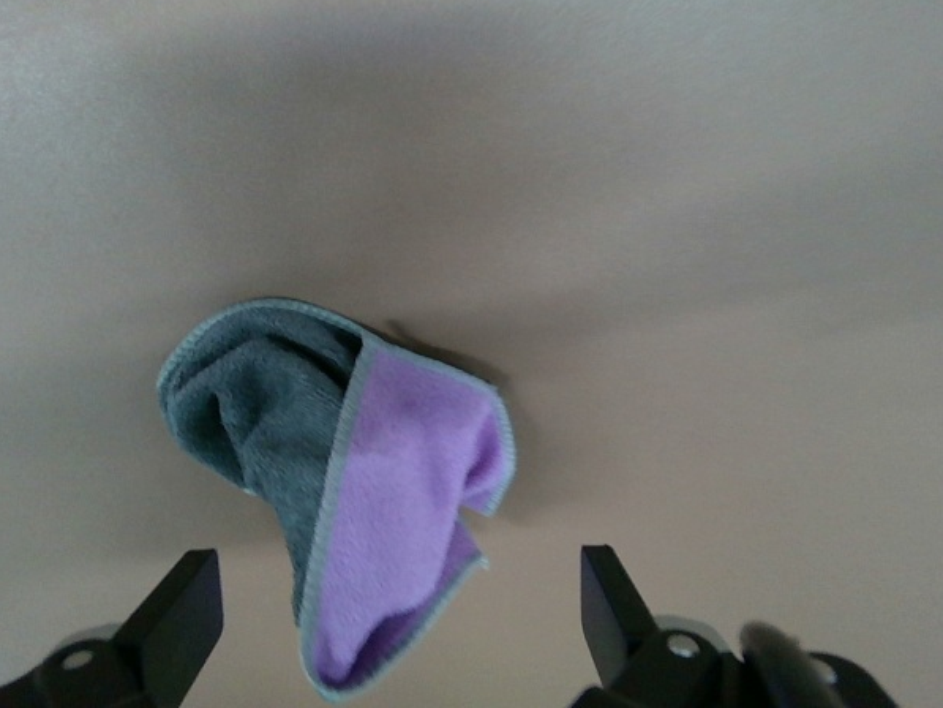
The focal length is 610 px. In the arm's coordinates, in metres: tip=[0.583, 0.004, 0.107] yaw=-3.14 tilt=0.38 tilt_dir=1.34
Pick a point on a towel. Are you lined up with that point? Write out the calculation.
Towel: at (367, 438)
Going straight down, the gripper lands at: (439, 344)
Error right in the picture ≈ -0.026 m
Error up in the picture ≈ -0.024 m
Picture right, in the arm's axes = (cos(yaw), sin(yaw)) = (cos(-3.14), sin(-3.14)) = (-1.000, -0.002)
Picture up, in the arm's axes = (-sin(yaw), cos(yaw)) = (0.002, -1.000)
Move = error right × picture right + error up × picture up = -0.026 × (-1.000, -0.002) + (-0.024) × (0.002, -1.000) = (0.026, 0.024) m
New position = tip + move = (0.583, 0.004) + (0.026, 0.024) = (0.609, 0.028) m
Distance to move = √(0.026² + 0.024²) = 0.035 m
Lined up (within 0.02 m)? 0.035 ≥ 0.02, so no
